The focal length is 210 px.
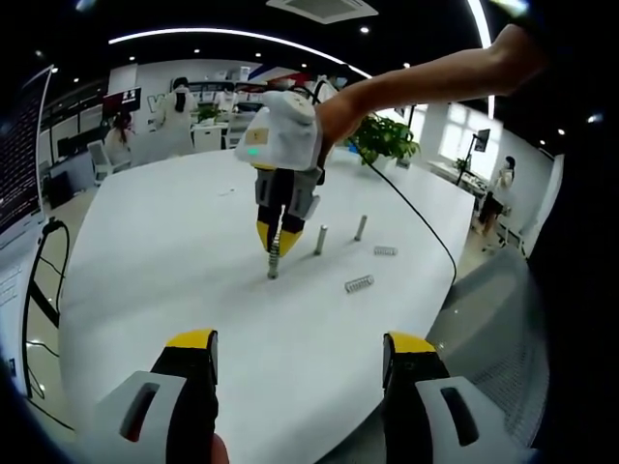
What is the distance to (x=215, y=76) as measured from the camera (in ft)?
12.194

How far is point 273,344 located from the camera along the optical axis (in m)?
0.222

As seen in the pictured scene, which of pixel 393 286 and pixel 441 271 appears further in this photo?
pixel 441 271

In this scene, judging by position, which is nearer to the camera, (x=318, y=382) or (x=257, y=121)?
(x=257, y=121)

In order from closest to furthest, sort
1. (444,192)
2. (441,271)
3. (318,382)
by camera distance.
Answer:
(318,382)
(441,271)
(444,192)

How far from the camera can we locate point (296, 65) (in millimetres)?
4492

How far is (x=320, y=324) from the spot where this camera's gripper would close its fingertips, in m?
0.150

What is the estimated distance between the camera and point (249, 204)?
50.3 centimetres

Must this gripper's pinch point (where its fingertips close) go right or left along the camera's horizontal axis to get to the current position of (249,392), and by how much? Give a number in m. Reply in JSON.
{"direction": "left", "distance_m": 0.062}

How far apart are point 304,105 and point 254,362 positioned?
26.5 centimetres

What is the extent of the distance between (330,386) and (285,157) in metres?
0.241

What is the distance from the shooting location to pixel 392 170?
1.168m

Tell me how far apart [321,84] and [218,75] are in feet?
15.184

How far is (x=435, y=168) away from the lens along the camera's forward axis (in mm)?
2817

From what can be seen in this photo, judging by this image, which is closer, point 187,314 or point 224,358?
point 224,358

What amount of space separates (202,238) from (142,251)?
0.130 metres

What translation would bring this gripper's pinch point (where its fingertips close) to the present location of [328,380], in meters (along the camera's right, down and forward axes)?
(0.023, 0.099, 0.075)

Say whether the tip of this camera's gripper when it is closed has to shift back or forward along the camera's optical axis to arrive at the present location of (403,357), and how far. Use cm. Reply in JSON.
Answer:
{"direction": "back", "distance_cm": 3.8}

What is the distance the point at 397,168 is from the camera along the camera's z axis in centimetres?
129.2

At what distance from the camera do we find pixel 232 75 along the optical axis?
3.966m

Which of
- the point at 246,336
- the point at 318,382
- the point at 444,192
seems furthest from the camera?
the point at 444,192

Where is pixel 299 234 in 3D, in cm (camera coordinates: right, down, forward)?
(-0.7, -0.8, 25.6)

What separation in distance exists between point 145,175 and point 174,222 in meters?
0.494

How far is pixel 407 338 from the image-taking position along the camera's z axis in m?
0.092

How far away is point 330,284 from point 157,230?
0.374m

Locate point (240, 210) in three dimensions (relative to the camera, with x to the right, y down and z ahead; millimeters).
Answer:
(-155, -73, 472)

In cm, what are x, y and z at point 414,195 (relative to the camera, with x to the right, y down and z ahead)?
(49.5, -20.2, 81.1)
